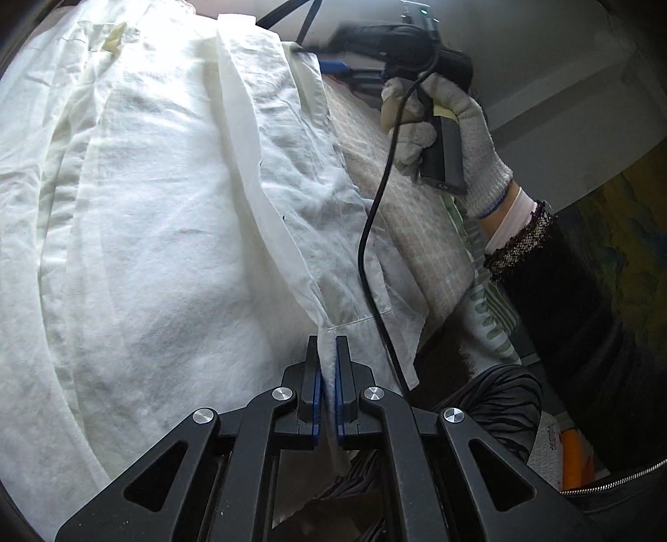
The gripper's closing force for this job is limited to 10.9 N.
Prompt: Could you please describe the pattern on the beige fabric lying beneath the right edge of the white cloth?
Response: A pale checked pattern

Prompt: Tell me how far into the scene pixel (261, 173) sits, measured from the camera. Report lengths in cm.
Response: Approximately 13.2 cm

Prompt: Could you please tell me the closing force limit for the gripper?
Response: 10.9 N

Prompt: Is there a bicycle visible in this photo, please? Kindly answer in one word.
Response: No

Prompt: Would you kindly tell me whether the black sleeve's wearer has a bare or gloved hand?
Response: Gloved

